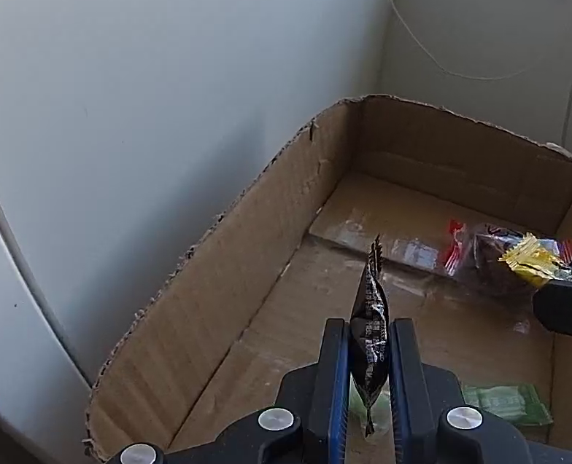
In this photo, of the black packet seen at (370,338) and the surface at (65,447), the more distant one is the surface at (65,447).
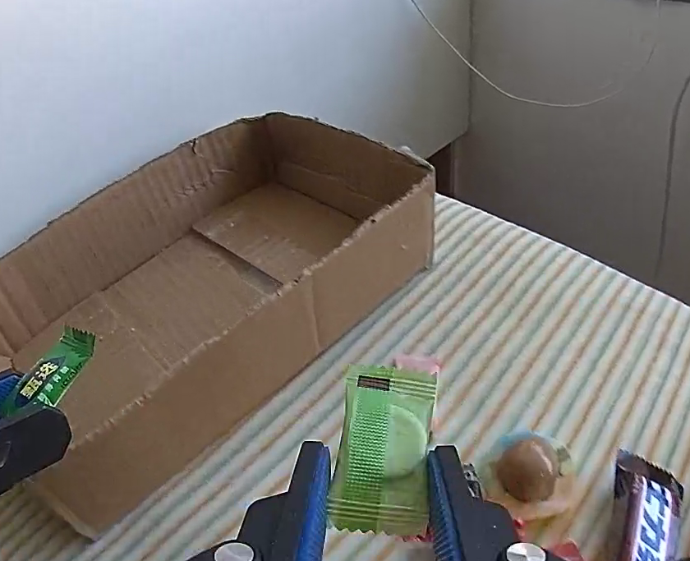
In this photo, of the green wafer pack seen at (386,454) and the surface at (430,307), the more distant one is the surface at (430,307).
